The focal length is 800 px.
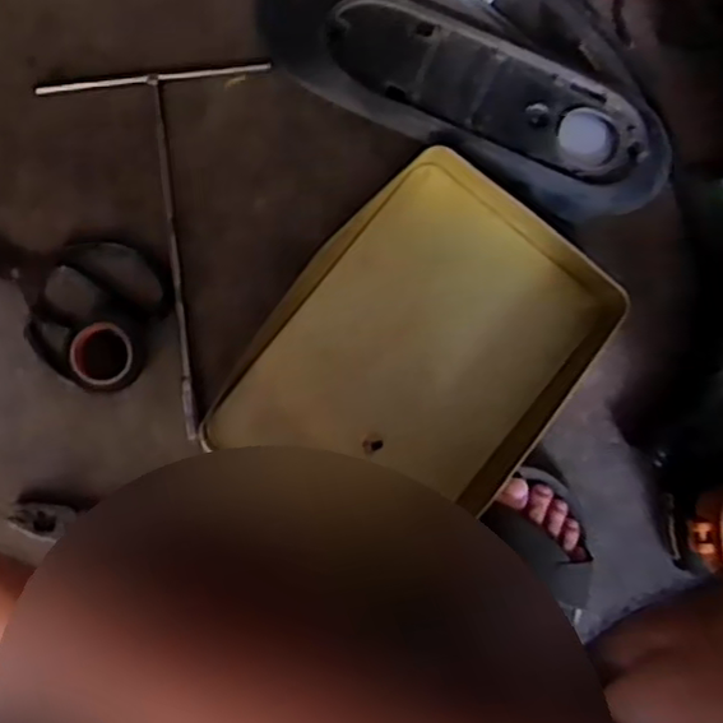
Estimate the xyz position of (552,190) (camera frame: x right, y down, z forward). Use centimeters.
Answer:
(16.1, -14.5, 68.0)

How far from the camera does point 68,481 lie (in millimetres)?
655

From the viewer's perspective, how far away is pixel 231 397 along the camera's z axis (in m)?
0.67

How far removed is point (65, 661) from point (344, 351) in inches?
13.96

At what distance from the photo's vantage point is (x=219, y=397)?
66.5 cm

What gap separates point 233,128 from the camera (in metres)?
0.69

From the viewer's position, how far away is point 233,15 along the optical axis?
0.69m

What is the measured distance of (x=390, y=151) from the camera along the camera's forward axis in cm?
65.8

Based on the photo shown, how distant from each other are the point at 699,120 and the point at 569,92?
0.11 meters

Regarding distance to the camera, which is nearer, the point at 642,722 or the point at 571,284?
the point at 642,722

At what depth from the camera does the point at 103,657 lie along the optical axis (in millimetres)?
364

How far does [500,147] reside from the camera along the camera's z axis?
2.101 ft

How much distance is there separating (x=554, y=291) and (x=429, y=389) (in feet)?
0.43

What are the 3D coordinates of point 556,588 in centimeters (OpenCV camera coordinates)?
(15.5, 18.1, 65.1)

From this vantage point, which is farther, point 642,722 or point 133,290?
point 133,290

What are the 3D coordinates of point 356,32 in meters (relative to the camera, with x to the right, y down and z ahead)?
(-0.005, -0.275, 0.658)

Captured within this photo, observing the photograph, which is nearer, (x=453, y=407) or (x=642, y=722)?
(x=642, y=722)

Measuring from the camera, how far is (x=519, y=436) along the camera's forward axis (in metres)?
0.65

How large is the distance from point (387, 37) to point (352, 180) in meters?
0.13

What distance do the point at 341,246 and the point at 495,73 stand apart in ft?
0.63

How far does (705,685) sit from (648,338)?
464 mm
